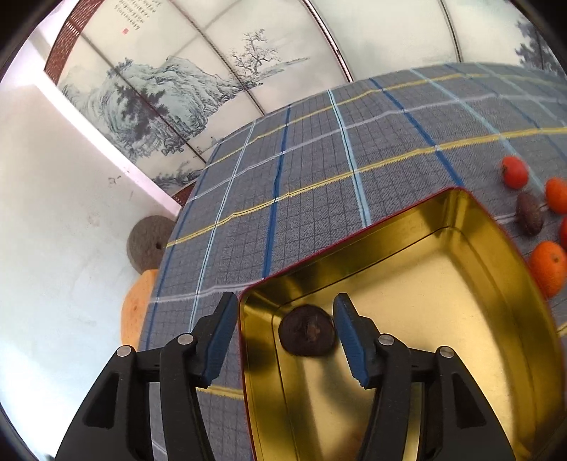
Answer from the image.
Compared with point (206, 117), is the wrinkled dark brown round fruit near (307, 334) closer to the camera?
Yes
Which has more distance from the camera: point (196, 214) or point (130, 145)? Reply in plain English.
I think point (130, 145).
Estimate depth: point (162, 264). Answer in centimetres. Reply in plain English.
The camera is 34.1 centimetres from point (162, 264).
